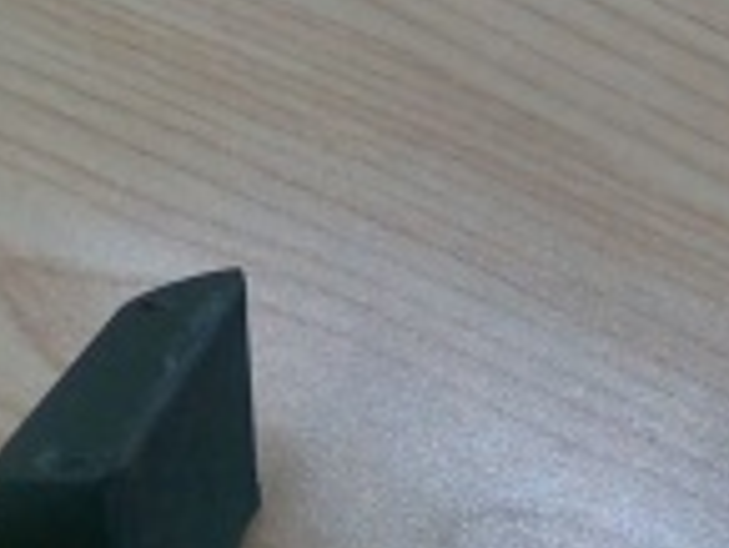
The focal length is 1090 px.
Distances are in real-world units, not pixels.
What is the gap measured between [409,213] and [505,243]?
0.011m

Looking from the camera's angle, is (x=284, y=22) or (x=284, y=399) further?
(x=284, y=22)

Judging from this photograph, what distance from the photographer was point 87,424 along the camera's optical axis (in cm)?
7.2

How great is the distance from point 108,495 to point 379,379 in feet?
0.165

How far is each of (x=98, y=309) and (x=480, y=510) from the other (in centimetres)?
4.7

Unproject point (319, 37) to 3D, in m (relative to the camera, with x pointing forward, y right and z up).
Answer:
(0.138, -0.005, 0.030)

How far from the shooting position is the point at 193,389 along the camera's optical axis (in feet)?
0.262

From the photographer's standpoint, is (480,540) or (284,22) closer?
(480,540)

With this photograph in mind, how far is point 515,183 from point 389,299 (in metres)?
0.021

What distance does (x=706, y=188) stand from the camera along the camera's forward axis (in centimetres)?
12.2

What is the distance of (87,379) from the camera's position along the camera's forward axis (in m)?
0.078

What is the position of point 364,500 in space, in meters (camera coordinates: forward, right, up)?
(0.107, 0.000, -0.022)

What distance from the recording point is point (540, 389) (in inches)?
4.39

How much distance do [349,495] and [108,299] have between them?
3.5 centimetres

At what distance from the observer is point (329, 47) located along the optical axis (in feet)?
0.451

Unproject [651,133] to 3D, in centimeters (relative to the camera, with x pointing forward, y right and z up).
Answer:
(12.7, 3.4, 1.7)

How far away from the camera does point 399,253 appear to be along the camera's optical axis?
0.398 feet

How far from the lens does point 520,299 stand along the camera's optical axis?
117mm

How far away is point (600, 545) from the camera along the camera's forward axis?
0.102 meters

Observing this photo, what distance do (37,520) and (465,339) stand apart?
0.058 metres
